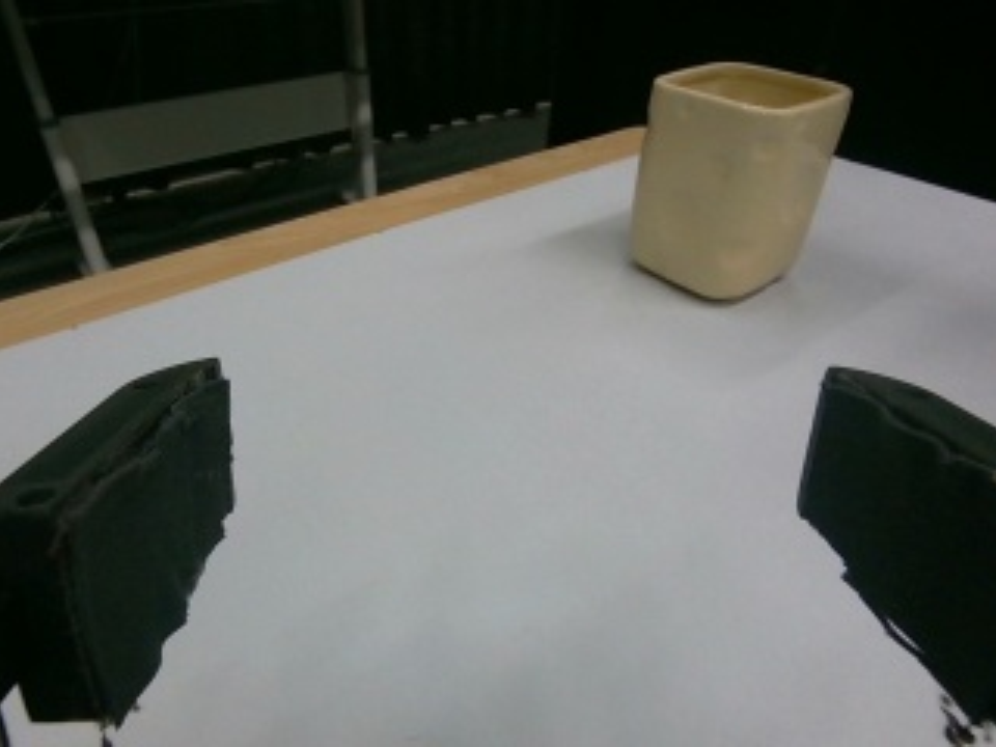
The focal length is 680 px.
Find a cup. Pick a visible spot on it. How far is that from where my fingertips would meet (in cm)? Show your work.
Where the fingertips would meet: pixel (512, 419), depth ≈ 11.4 cm
Cup: pixel (736, 178), depth ≈ 34.4 cm
Ahead = object depth - fingertip depth = 34.4 - 11.4 = 23.0 cm
Right of the fingertips ≈ 13.4 cm
Down from the fingertips ≈ -10.7 cm
Distance = √(ahead² + right² + down²) = √(23.0² + 13.4² + (-10.7)²) = 28.7 cm
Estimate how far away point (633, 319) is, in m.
0.379
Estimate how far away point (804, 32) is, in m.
0.972
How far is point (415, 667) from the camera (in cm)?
21.3
